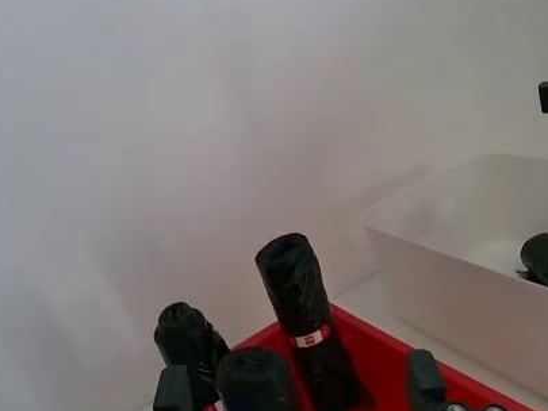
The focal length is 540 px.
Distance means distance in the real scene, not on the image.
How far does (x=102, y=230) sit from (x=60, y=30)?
0.175 metres

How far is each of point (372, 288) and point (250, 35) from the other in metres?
0.312

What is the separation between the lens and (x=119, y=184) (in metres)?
0.484

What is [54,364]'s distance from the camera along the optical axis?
1.580ft

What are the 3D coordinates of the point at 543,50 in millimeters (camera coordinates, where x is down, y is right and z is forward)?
(-211, 366, 718)

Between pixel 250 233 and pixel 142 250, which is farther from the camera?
pixel 250 233

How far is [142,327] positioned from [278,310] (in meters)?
0.176

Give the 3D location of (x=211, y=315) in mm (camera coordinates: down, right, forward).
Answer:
(114, -64, 552)

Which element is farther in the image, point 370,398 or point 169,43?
point 169,43

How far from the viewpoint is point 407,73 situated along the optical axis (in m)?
0.620

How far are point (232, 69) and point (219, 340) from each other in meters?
0.272

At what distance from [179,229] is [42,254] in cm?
12.4

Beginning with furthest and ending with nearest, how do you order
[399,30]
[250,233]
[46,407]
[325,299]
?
[399,30], [250,233], [46,407], [325,299]

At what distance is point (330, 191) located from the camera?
598 mm

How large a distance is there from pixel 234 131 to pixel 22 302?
9.76 inches

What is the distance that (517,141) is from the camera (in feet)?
2.384

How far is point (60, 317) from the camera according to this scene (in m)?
0.478

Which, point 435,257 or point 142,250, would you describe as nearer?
point 435,257

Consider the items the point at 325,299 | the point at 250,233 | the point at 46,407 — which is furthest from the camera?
the point at 250,233

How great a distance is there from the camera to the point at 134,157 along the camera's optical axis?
1.598ft

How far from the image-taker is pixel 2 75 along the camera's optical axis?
16.73 inches

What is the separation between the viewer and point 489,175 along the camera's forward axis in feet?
1.929

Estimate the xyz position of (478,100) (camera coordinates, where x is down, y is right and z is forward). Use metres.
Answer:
(-0.134, 0.262, 0.679)
